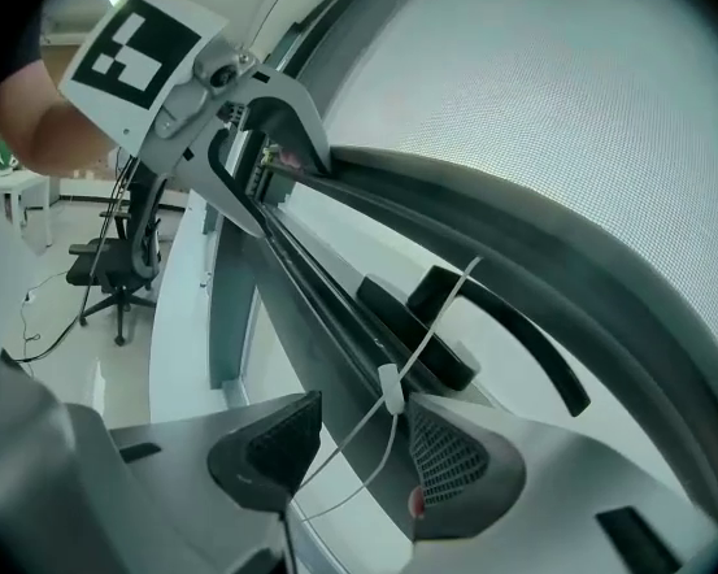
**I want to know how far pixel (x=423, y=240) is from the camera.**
0.097 metres

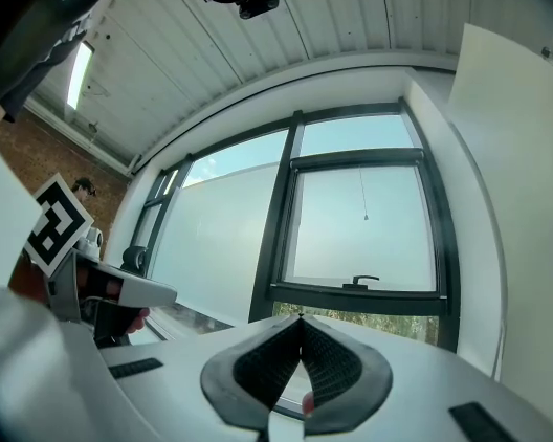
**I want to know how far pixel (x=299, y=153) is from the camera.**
1.201 metres

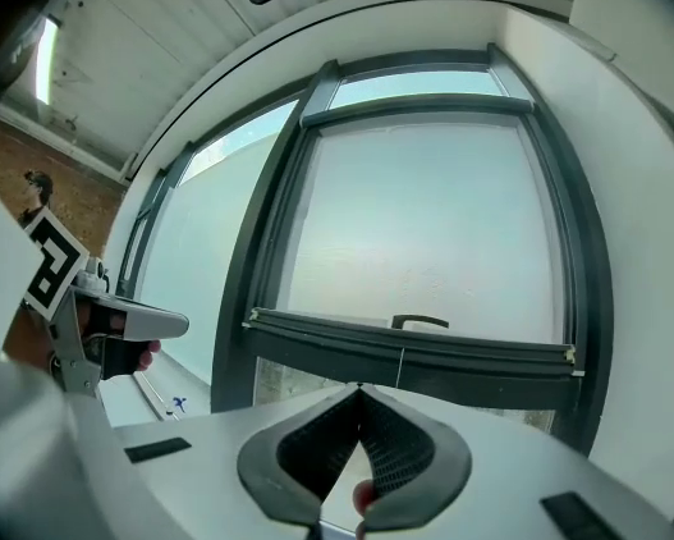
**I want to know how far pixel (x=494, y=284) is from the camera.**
0.369 metres

